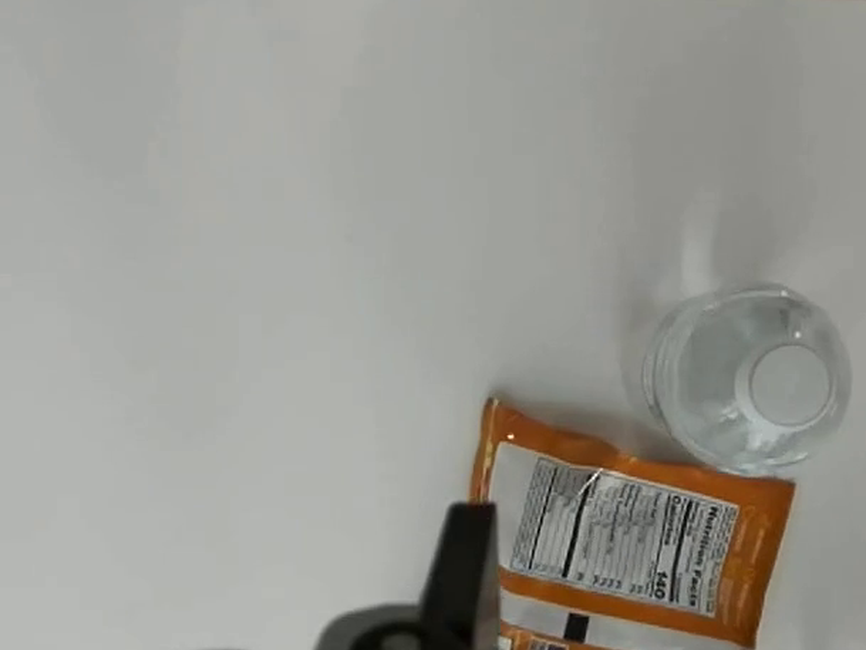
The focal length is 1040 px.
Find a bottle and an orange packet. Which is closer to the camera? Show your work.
Bottle: at (787, 387), depth ≈ 30.3 cm
Orange packet: at (653, 545), depth ≈ 47.2 cm
Comparison: 30.3 < 47.2
Answer: bottle
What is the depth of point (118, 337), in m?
0.472
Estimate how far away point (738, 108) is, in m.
0.482
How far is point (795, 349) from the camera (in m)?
0.303
